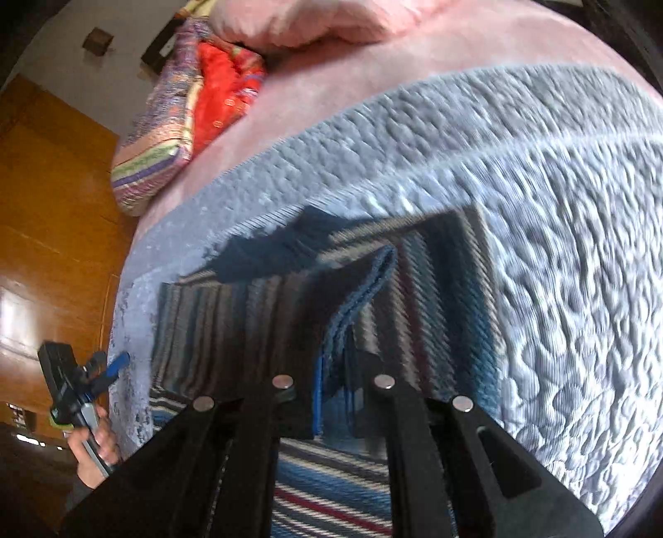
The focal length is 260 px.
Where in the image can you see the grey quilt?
(559, 248)

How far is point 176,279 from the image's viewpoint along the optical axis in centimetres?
38.6

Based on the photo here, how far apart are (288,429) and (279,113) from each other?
19.40 inches

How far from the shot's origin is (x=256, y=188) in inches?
13.26

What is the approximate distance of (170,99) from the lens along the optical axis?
419mm

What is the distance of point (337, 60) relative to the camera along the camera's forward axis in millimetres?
387

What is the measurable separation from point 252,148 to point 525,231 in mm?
429

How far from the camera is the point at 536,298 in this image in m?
0.130

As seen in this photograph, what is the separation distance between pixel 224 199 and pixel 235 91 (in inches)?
15.03

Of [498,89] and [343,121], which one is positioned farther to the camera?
[343,121]

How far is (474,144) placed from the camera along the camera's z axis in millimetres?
189

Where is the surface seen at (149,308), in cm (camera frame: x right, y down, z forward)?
(-39.1, 7.8, 43.5)

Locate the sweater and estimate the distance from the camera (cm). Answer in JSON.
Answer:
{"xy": [232, 331], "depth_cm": 24.7}

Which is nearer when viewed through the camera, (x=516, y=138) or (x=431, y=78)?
(x=516, y=138)

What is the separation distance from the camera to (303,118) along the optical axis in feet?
1.140

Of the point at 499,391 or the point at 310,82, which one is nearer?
the point at 499,391

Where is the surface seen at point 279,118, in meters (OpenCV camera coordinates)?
(-0.098, -0.279, 0.396)

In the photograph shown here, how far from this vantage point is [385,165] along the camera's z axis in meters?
0.228

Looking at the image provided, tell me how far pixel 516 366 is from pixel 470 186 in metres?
0.144
